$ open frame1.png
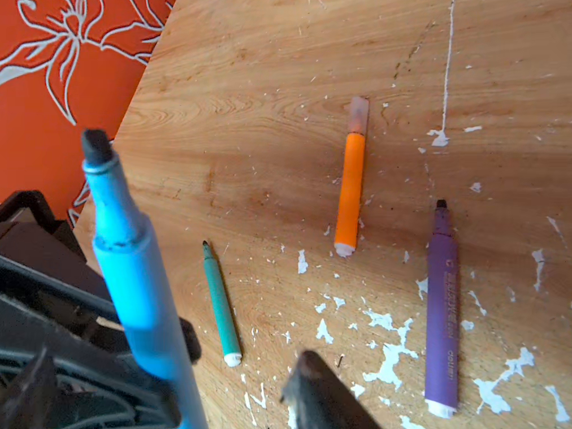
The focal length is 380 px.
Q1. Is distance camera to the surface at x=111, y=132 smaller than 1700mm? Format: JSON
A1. {"estimate": true}

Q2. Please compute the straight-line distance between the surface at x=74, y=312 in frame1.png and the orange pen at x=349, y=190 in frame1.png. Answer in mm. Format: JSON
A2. {"estimate_mm": 254}

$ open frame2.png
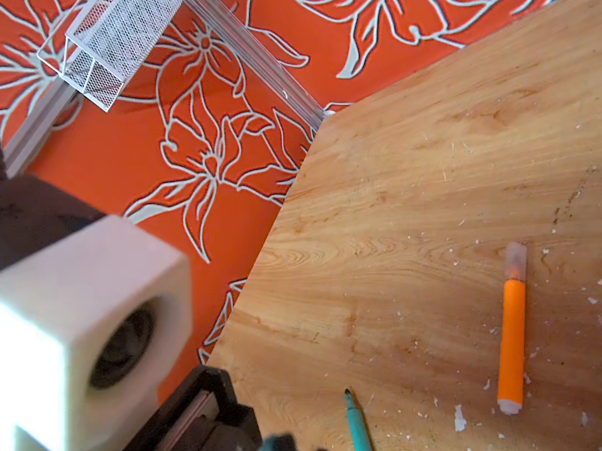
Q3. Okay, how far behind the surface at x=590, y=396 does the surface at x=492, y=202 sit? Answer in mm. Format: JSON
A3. {"estimate_mm": 147}

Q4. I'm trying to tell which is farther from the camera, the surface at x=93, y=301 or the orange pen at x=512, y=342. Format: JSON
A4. {"estimate": "orange pen at x=512, y=342"}

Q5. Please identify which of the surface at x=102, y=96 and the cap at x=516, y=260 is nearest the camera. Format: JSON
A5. {"estimate": "cap at x=516, y=260"}

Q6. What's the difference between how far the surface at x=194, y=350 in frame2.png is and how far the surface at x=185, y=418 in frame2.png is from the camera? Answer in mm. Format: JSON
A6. {"estimate_mm": 578}

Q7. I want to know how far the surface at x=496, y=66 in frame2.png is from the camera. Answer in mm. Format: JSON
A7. {"estimate_mm": 516}

